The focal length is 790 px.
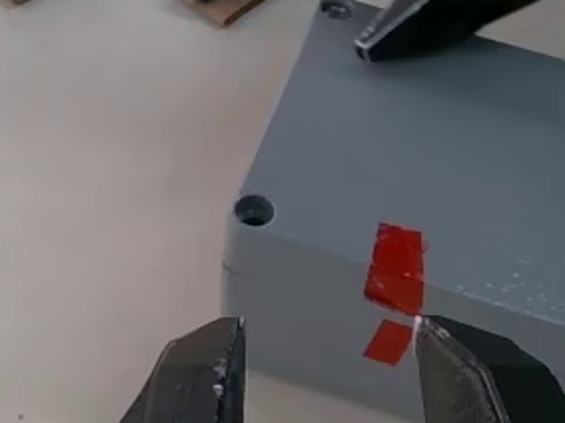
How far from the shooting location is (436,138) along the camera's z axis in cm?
16.3

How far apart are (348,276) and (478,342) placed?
6.2 centimetres

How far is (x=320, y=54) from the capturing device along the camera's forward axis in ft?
0.57

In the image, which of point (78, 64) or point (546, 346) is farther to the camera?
point (78, 64)

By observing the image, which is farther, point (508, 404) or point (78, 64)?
point (78, 64)

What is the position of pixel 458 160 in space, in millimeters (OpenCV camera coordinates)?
(35, -10, 161)

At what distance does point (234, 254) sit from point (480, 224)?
0.05 metres

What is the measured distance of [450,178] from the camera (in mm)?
158

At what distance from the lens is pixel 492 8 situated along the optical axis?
0.17 meters

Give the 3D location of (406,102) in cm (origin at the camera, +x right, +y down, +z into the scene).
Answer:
(2.6, -2.3, 16.8)

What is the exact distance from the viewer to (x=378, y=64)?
0.17 metres

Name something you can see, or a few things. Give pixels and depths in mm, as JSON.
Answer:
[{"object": "flat lid", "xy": [456, 184], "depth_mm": 157}]

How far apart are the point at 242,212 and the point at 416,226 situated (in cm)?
3.3

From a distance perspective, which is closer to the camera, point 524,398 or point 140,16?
point 524,398

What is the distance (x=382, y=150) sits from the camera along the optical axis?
16.0 centimetres

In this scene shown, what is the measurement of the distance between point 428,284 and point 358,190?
23 millimetres

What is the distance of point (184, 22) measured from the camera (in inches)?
10.27

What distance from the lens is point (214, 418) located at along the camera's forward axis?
0.07m
